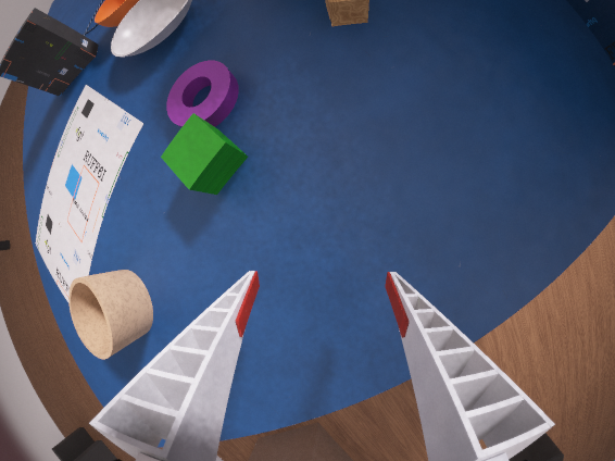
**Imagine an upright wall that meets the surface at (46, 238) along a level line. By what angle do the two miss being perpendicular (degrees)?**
0

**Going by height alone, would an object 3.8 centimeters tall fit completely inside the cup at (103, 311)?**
yes

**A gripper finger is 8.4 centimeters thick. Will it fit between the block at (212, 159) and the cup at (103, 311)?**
yes

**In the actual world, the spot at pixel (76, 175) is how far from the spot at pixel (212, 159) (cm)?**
27.3

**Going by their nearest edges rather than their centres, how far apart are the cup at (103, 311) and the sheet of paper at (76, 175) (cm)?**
5.0

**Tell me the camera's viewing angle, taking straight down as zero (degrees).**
9

